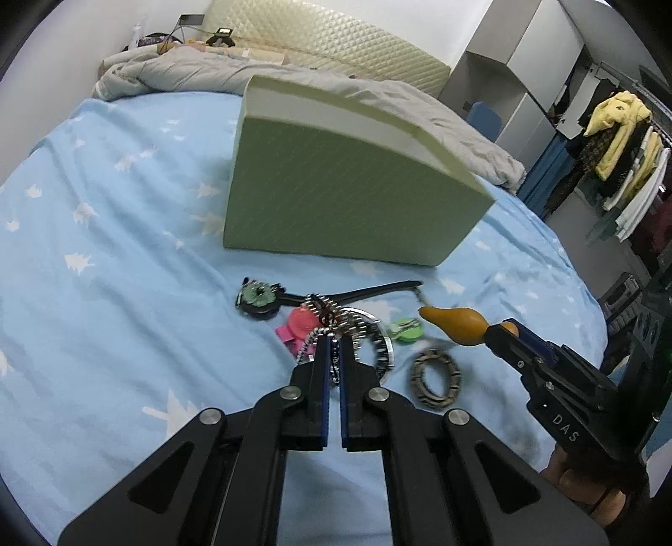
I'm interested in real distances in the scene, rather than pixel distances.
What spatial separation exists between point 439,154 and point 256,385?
0.319 m

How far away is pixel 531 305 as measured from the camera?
0.333 metres

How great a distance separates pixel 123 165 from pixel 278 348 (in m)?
0.276

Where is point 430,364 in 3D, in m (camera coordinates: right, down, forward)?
(0.077, 0.069, 0.185)

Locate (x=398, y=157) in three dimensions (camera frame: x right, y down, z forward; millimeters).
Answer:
(46, -84, 164)

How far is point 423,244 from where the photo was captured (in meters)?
0.245

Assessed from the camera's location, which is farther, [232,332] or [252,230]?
[252,230]

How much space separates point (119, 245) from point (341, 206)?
0.180 metres

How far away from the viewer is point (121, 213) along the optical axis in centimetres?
16.8

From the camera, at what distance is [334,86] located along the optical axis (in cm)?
55.2

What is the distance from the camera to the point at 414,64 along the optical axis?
1.294 metres

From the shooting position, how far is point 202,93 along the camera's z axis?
1.399 feet

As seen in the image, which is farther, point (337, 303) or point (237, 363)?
point (337, 303)

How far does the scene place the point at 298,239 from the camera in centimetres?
20.1

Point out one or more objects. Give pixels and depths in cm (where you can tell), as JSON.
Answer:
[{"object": "black strap", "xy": [378, 288], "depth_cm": 22.1}, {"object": "rack", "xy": [662, 132]}, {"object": "patterned bangle", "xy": [437, 378]}, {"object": "open green box", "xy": [349, 202], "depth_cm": 18.5}, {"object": "pink hat-shaped charm", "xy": [303, 321], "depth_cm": 16.5}, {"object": "green clip", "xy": [405, 328], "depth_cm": 19.6}]

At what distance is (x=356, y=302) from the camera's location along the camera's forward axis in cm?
20.3

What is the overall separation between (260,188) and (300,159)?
32mm

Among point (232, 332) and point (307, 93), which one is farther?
point (307, 93)
